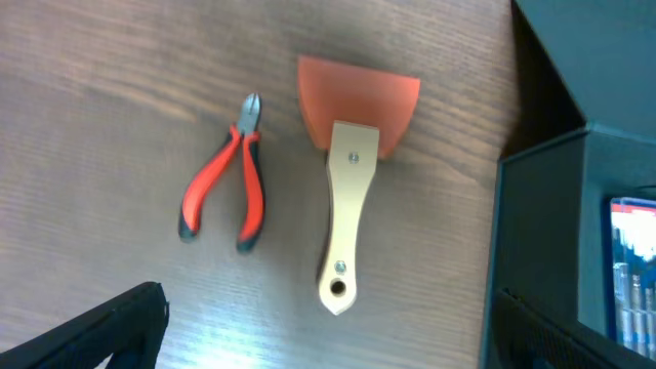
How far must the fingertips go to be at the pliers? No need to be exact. 17 centimeters.
